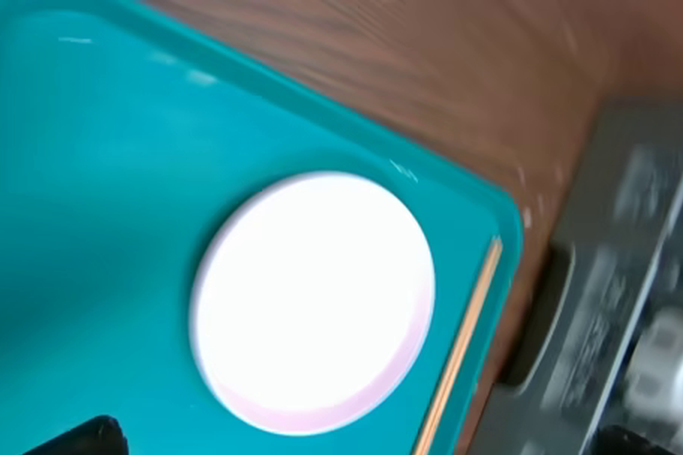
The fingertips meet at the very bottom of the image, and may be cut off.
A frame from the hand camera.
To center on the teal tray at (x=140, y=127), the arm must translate left.
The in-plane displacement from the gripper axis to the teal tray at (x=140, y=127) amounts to 0.124 m to the left and 0.024 m up.
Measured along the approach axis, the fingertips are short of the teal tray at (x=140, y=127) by 0.211 m.
